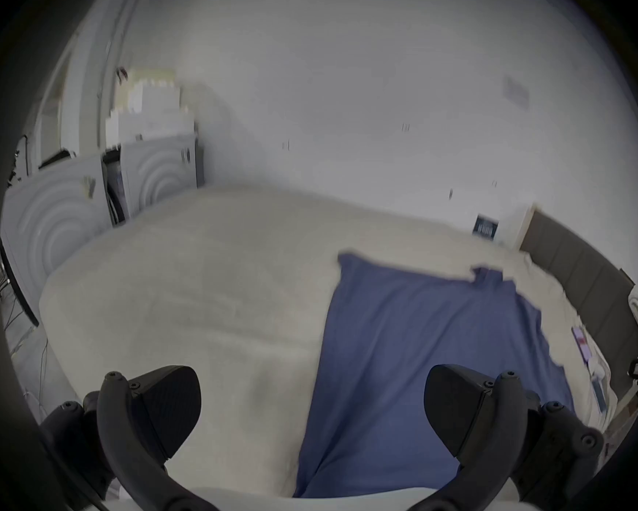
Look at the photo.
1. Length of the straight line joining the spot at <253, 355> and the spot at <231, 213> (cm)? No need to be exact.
58 cm
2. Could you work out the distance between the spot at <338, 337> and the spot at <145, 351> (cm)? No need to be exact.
33 cm
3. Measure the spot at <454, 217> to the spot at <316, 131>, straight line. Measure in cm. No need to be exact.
94 cm
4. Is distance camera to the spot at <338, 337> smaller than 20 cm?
No
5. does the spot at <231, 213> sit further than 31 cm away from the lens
Yes
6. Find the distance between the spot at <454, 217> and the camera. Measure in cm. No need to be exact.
106 cm
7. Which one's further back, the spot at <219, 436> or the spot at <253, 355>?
The spot at <253, 355>
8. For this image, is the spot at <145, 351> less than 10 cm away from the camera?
No
